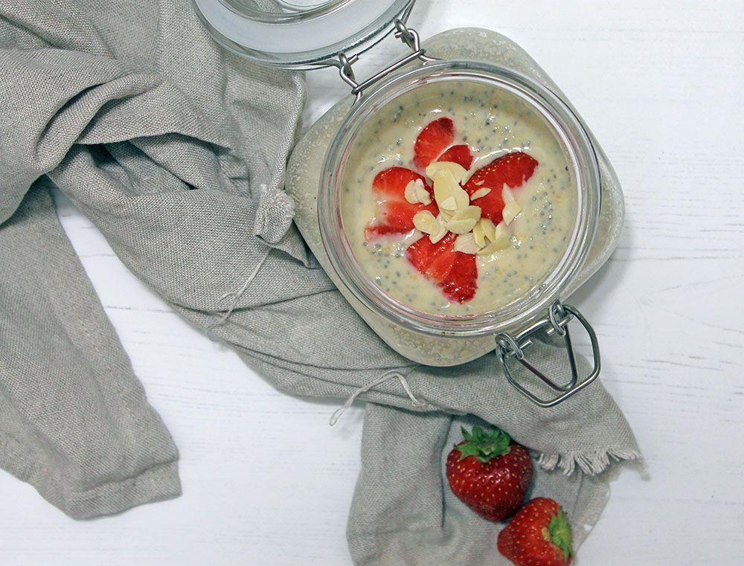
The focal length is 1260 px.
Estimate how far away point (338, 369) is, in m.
0.50
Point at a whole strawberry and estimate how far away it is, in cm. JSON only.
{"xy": [489, 472], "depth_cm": 49.2}
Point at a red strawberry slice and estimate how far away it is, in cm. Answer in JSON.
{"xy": [497, 181], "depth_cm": 45.2}
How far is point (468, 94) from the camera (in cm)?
45.7
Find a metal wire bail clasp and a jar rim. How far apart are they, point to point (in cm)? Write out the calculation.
Metal wire bail clasp: pixel (548, 329), depth ≈ 45.4 cm
Jar rim: pixel (532, 296), depth ≈ 45.5 cm
Offset in the image plane ≈ 1.3 cm
Depth offset = 45.5 - 45.4 = 0.1 cm
Total distance = √(offset in the image plane² + depth offset²) = √(1.3² + 0.1²) = 1.3 cm
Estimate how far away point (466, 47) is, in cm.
46.1
